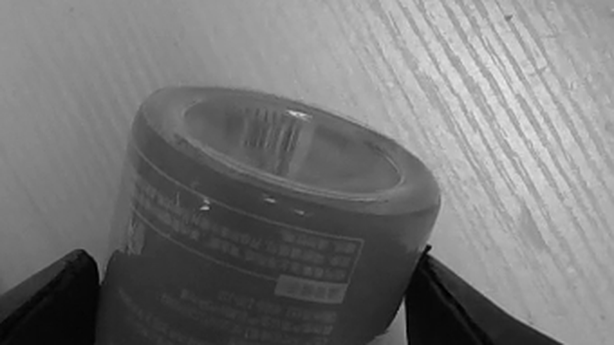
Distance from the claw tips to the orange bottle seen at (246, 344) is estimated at 1.2in.
